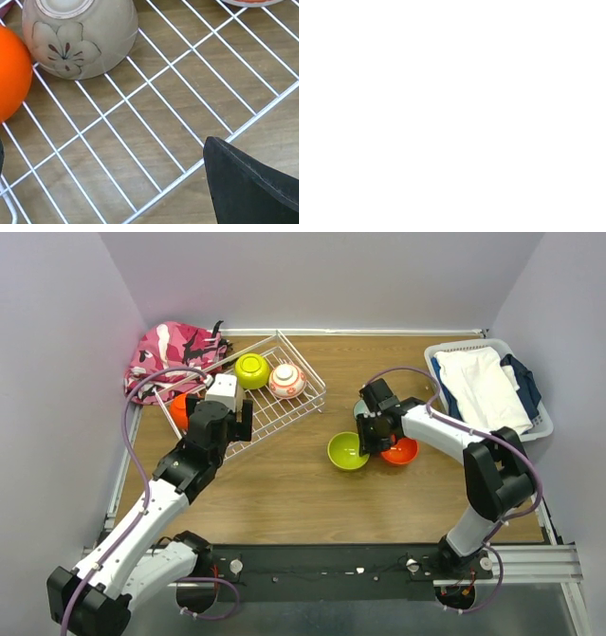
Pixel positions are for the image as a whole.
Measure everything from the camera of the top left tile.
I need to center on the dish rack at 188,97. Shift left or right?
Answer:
right
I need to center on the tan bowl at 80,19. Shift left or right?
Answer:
left
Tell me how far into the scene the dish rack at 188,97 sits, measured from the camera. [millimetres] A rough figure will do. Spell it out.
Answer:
three hundred sixty-six millimetres
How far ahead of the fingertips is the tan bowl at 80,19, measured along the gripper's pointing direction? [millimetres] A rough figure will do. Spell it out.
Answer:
one hundred fifty-seven millimetres
